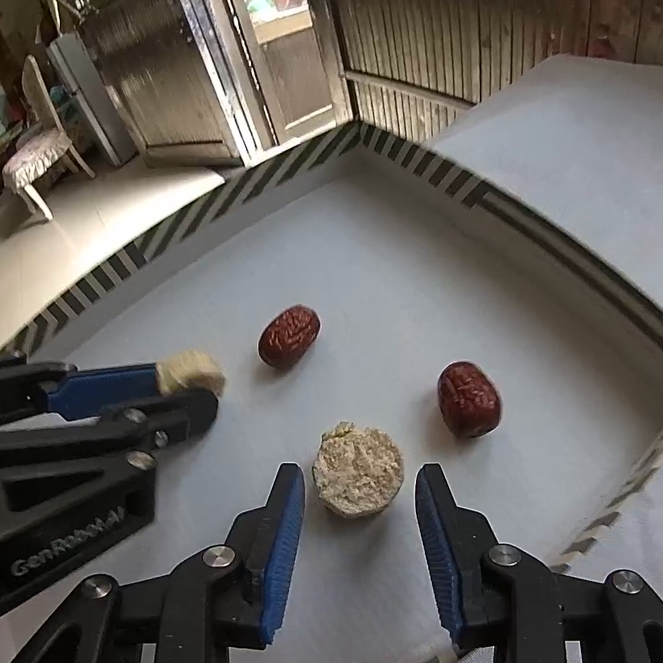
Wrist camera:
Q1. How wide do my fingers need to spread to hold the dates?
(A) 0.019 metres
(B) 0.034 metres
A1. A

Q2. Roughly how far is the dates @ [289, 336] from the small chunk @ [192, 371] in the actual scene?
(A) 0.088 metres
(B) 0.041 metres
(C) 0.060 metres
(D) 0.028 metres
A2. B

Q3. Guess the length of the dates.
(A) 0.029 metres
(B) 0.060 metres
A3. A

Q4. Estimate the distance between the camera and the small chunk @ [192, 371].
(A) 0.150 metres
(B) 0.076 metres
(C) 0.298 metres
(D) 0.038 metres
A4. A

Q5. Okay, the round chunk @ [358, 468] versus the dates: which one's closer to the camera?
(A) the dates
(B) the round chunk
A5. B

